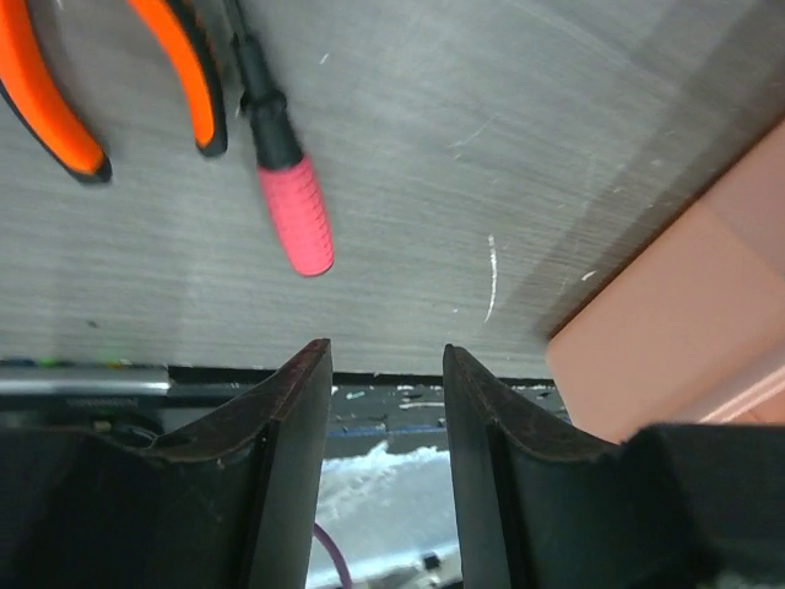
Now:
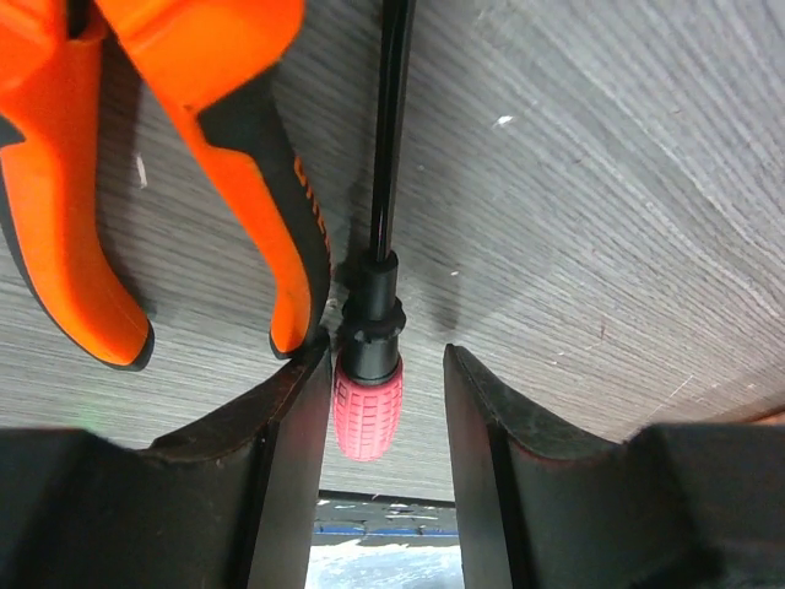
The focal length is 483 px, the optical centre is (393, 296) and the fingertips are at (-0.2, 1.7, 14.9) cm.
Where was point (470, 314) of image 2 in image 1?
[353, 97]
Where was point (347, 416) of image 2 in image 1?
[274, 215]
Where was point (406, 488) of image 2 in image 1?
[401, 360]
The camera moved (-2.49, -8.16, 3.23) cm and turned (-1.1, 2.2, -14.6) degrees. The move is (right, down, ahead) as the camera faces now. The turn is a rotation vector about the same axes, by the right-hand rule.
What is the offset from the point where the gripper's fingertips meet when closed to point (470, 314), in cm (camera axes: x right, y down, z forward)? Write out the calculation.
Match in image 1: (353, 97)
Lens distortion: small
Corrected for the turn = (353, 97) rotated by (1.1, -2.2, 14.6) degrees = (387, 80)
Disparity in y = 80 - 314 = -234 px
Pixels from centre = 80 - 296 = -216 px
Depth = (focal length * move down - pixels from centre * move ahead) / disparity = (483 * (-8.16) - (-216) * 3.23) / (-234) = (-3941.28 - (-697.68)) / (-234) = -3243.6 / (-234) = 13.9 cm
Right of the camera = (x - centre x) * depth / focal length = (470 - 393) * 13.9 / 483 = 2.2 cm
Down from the camera = (y - centre y) * depth / focal length = (314 - 296) * 13.9 / 483 = 0.5 cm
Offset = (right, down, depth) - fingertips = (2.2, 0.5, 13.9) - (-0.2, 1.7, 14.9) = (2.4, -1.2, -1.0) cm
Would closing now pinch that exact spot? maybe
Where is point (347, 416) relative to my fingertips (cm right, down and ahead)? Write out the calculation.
Match in image 1: (274, 215)
Lens distortion: small
Corrected for the turn = (274, 215) rotated by (1.1, -2.2, 14.6) degrees = (280, 175)
Disparity in y = 175 - 416 = -241 px
Pixels from centre = 175 - 296 = -121 px
Depth = (focal length * move down - pixels from centre * move ahead) / disparity = (483 * (-8.16) - (-121) * 3.23) / (-241) = (-3941.28 - (-390.83)) / (-241) = -3550.45 / (-241) = 14.7 cm
Right of the camera = (x - centre x) * depth / focal length = (347 - 393) * 14.7 / 483 = -1.4 cm
Down from the camera = (y - centre y) * depth / focal length = (416 - 296) * 14.7 / 483 = 3.7 cm
Offset = (right, down, depth) - fingertips = (-1.4, 3.7, 14.7) - (-0.2, 1.7, 14.9) = (-1.2, 2.0, -0.2) cm
Would closing now pinch that exact spot? maybe
